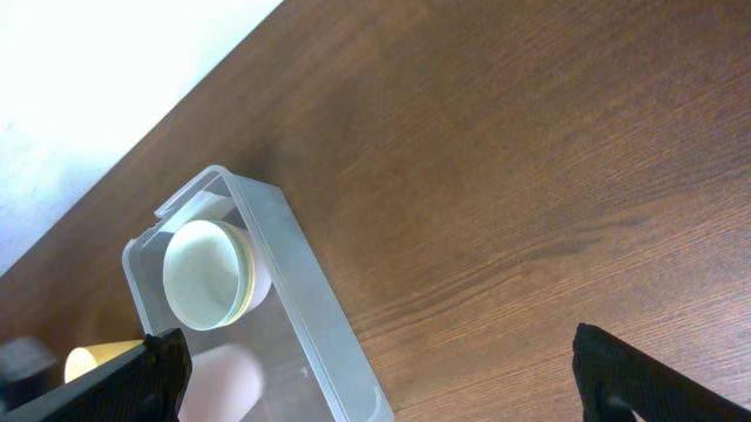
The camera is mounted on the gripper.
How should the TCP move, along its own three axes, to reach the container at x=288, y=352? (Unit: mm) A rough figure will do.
101 millimeters left, 268 millimeters down and 265 millimeters forward
